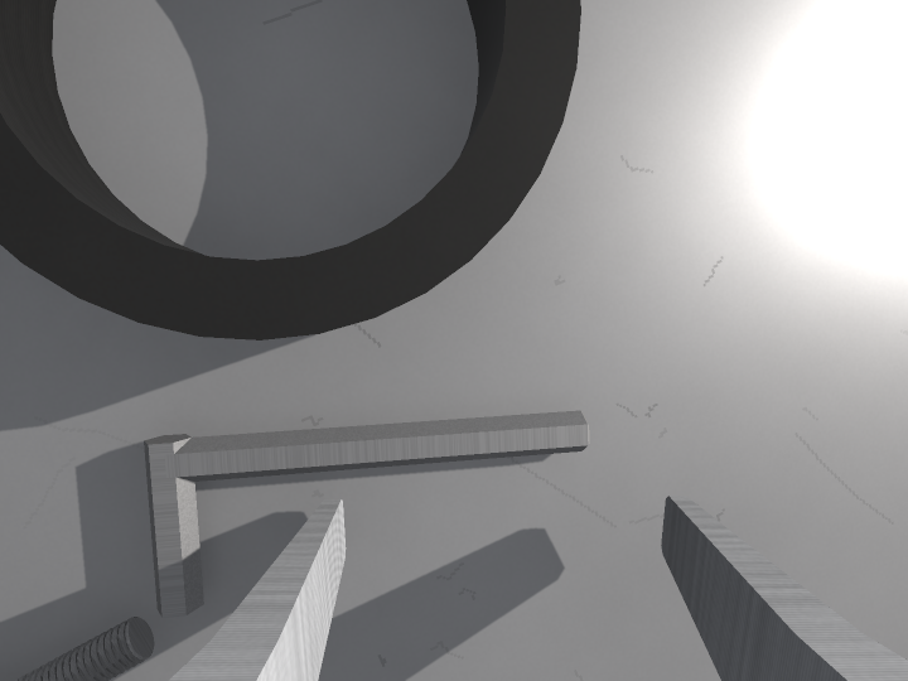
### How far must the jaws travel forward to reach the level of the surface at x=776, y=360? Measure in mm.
~20 mm

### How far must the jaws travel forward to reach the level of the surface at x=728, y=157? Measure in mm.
~27 mm

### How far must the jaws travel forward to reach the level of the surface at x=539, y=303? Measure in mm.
~16 mm

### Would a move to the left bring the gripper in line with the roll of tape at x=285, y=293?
yep

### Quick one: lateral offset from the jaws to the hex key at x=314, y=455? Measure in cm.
3.5 cm left

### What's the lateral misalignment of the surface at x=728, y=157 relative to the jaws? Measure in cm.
4.7 cm right

